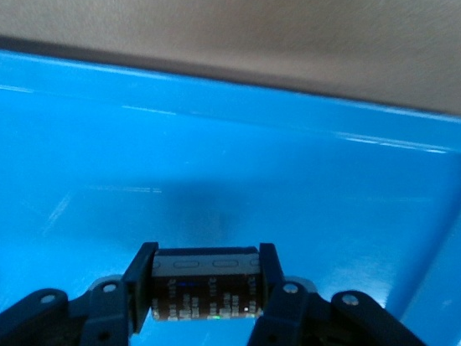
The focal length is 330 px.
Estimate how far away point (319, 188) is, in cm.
17.0
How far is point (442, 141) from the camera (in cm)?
12.9
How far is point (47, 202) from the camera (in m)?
0.174
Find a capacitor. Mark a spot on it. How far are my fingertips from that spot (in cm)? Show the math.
Where the fingertips would meet: at (207, 271), depth ≈ 16.4 cm
Capacitor: at (198, 283), depth ≈ 13.1 cm
Ahead = object depth - fingertip depth = 13.1 - 16.4 = -3.3 cm
Right of the fingertips ≈ -0.2 cm
Down from the fingertips ≈ -0.8 cm
Straight-line distance = √(ahead² + right² + down²) = √((-3.3)² + (-0.2)² + (-0.8)²) = 3.4 cm
